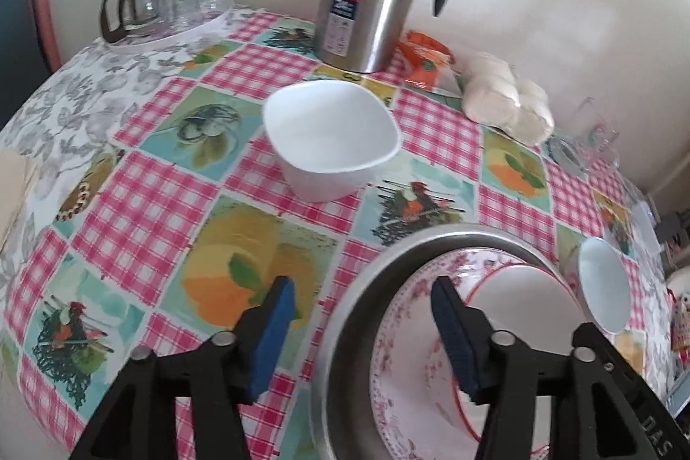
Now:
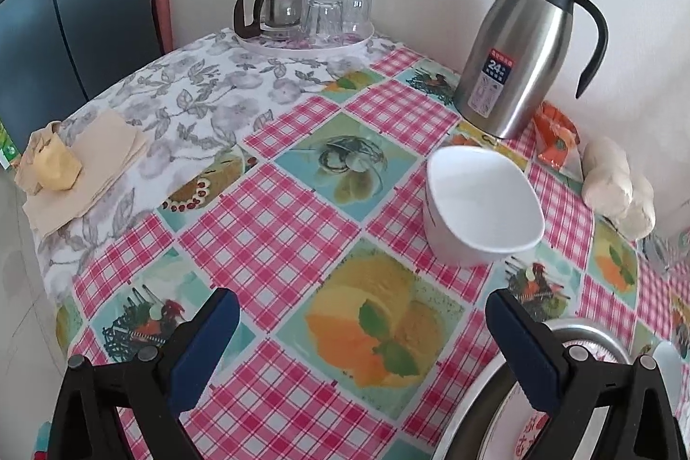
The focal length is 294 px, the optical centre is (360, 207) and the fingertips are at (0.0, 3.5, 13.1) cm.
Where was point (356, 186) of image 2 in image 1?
[212, 149]
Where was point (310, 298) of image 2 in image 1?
[183, 264]
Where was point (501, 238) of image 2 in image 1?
[349, 159]
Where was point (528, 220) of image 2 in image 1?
[380, 136]
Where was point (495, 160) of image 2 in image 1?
[339, 88]
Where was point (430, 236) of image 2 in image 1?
[287, 178]
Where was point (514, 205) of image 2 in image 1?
[362, 125]
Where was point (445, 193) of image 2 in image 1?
[285, 131]
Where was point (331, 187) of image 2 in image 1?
[190, 156]
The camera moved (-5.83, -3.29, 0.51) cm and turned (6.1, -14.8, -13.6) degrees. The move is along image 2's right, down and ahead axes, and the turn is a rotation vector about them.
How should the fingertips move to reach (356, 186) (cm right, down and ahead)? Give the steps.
Match in image 1: (212, 149)
Lens distortion: too large to triangulate
Depth ≈ 30.1 cm
Right of the camera = (x − centre x) × depth / focal length = (356 − 360) × 30.1 / 294 = -0.4 cm
Down from the camera = (y − centre y) × depth / focal length = (186 − 207) × 30.1 / 294 = -2.1 cm
From the fingertips = (right, down, depth) − fingertips = (-0.4, -2.1, 30.1) − (0.0, 3.5, 13.1) = (-0.4, -5.6, 17.0) cm
Between the fingers? no
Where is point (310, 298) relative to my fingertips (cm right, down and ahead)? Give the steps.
Match in image 1: (183, 264)
Lens distortion: too large to triangulate
Depth ≈ 22.8 cm
Right of the camera ≈ -4.0 cm
Down from the camera ≈ 7.4 cm
From the fingertips = (right, down, depth) − fingertips = (-4.0, 7.4, 22.8) − (0.0, 3.5, 13.1) = (-4.0, 3.9, 9.7) cm
Between the fingers? no
